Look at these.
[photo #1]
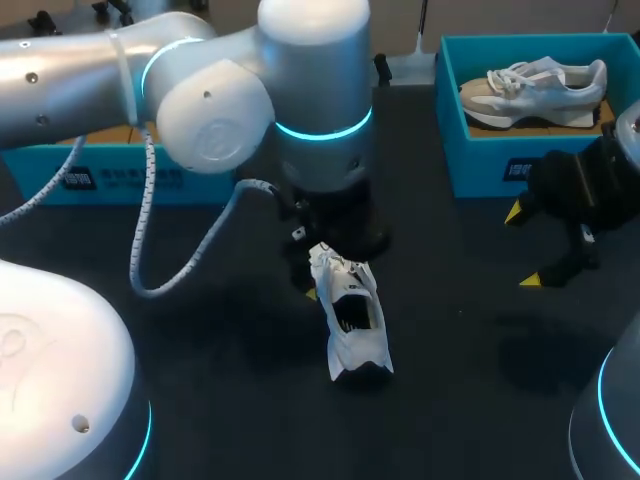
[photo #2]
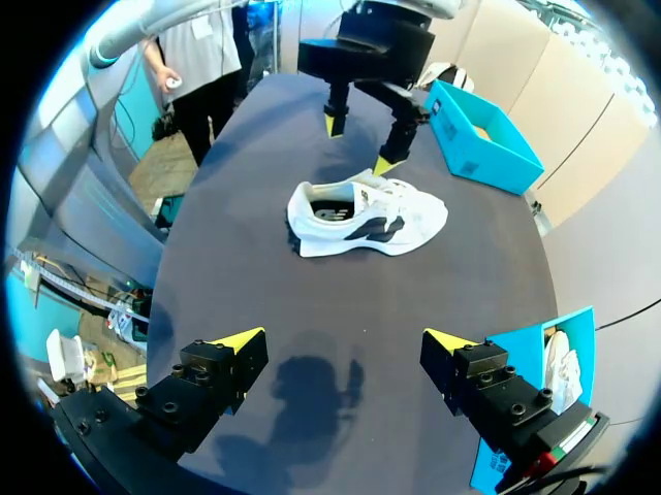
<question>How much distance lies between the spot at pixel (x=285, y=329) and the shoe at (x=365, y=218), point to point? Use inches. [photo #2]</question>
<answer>8.0 inches</answer>
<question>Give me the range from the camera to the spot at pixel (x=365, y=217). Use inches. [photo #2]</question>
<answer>11.7 inches</answer>
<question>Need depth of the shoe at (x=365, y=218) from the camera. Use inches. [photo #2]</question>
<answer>11.8 inches</answer>
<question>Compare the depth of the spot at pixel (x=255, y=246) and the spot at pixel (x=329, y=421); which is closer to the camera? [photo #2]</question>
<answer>the spot at pixel (x=329, y=421)</answer>
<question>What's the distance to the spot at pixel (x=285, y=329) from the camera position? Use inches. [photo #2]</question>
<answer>12.2 inches</answer>
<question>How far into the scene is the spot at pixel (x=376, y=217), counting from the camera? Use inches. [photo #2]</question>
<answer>11.9 inches</answer>
